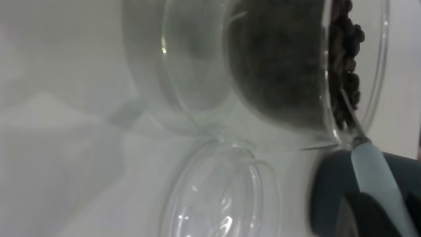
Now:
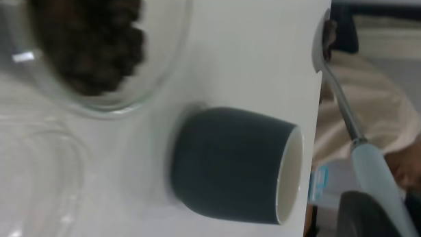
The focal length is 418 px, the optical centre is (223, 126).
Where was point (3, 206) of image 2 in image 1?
[213, 225]
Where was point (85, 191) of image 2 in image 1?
[257, 219]
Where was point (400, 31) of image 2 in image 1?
out of view
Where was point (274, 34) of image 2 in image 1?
[385, 80]
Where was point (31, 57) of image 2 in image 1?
moved
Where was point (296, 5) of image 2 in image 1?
[401, 52]
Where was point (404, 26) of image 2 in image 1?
out of view
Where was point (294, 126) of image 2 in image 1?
out of view
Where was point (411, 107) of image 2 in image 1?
out of view
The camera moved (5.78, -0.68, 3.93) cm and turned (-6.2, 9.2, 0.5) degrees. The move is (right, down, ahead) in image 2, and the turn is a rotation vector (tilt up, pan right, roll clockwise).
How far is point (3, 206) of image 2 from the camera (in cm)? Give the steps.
Match in image 1: (213, 225)
Lens distortion: small
With the camera's turn undone = (213, 225) rotated by (6.2, -9.2, -0.5) degrees = (146, 180)
Disparity in x = 146 − 3 = 143 px
Pixels from centre = 146 − 223 = -77 px
Depth = (focal length × move right − pixels from centre × move ahead) ÷ disparity = (418 × 5.78 − (-77) × 3.93) ÷ 143 = (2416.04 − (-302.61)) ÷ 143 = 2718.65 ÷ 143 = 19.0 cm
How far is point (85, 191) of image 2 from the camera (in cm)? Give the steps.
Match in image 1: (257, 219)
Lens distortion: small
With the camera's turn undone = (257, 219) rotated by (6.2, -9.2, -0.5) degrees = (190, 172)
Disparity in x = 190 − 85 = 105 px
Pixels from centre = 190 − 223 = -33 px
Depth = (focal length × move right − pixels from centre × move ahead) ÷ disparity = (418 × 5.78 − (-33) × 3.93) ÷ 105 = (2416.04 − (-129.69)) ÷ 105 = 2545.73 ÷ 105 = 24.2 cm
